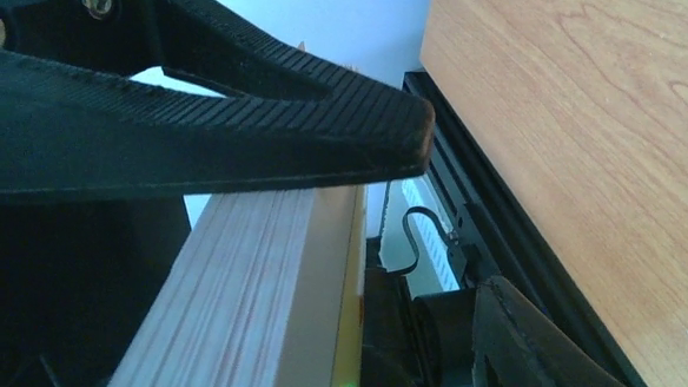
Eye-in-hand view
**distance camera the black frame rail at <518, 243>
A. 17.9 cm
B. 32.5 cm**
B

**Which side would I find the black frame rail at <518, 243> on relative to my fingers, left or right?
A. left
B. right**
B

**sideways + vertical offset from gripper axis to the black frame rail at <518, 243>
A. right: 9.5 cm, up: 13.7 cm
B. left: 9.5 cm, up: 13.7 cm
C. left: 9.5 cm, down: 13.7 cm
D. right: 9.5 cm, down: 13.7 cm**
D

